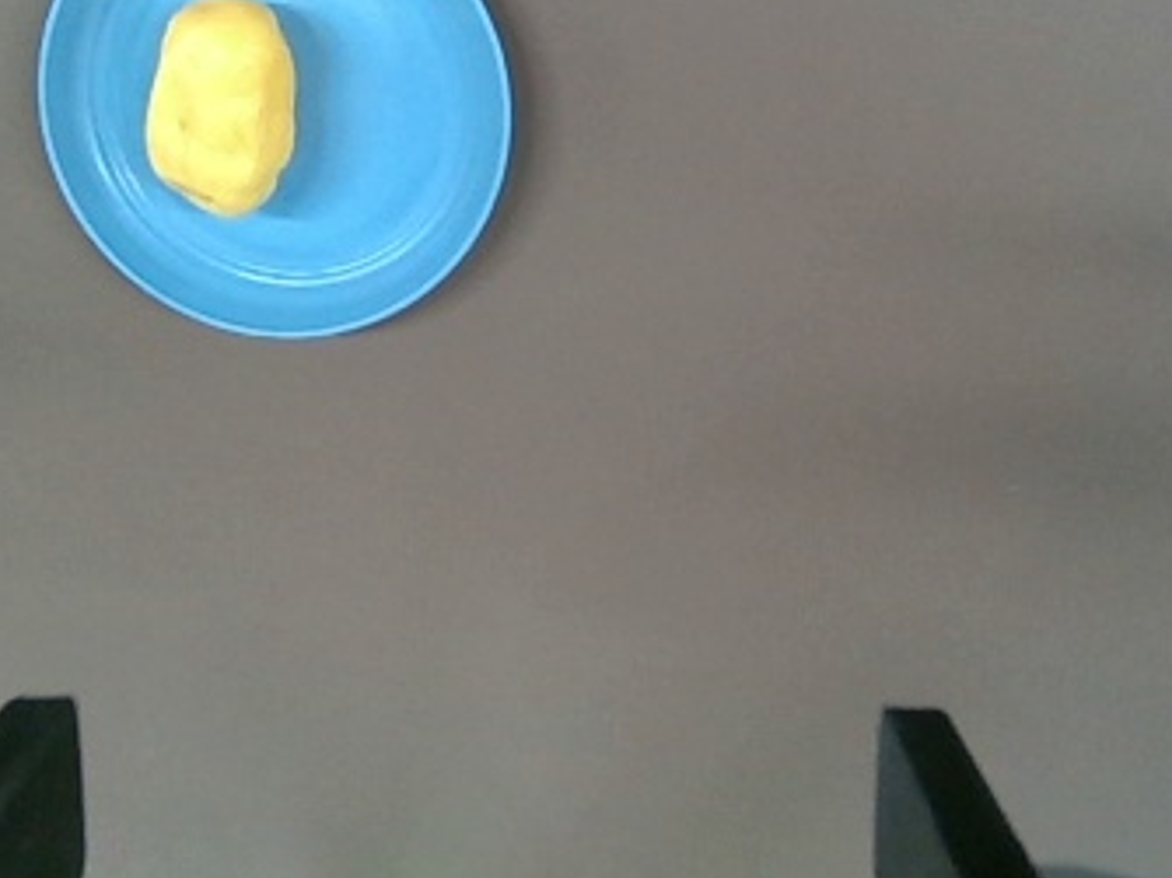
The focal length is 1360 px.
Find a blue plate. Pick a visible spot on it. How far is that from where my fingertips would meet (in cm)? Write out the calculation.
Where the fingertips would meet: pixel (493, 736), depth ≈ 16.4 cm
Blue plate: pixel (390, 183), depth ≈ 58.6 cm
Ahead = object depth − fingertip depth = 58.6 − 16.4 = 42.2 cm
Right of the fingertips ≈ -7.2 cm
Down from the fingertips ≈ -8.6 cm
Distance = √(ahead² + right² + down²) = √(42.2² + (-7.2)² + (-8.6)²) = 43.7 cm
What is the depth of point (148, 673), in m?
0.663
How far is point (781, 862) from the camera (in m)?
0.674
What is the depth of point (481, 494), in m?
0.628
